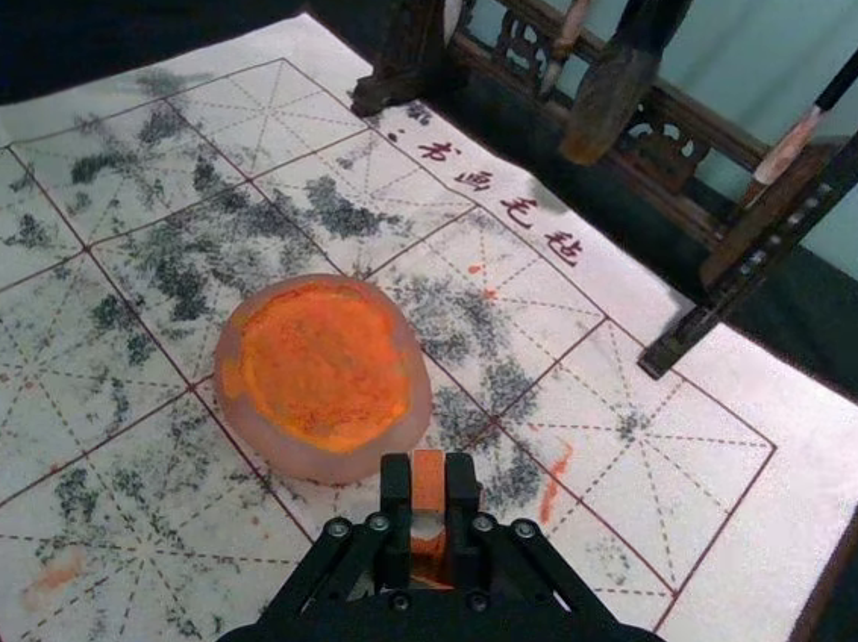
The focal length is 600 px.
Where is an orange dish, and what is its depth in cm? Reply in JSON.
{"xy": [322, 379], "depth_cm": 26.3}
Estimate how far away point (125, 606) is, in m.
0.212
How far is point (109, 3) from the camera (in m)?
0.457
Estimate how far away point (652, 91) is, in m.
0.292
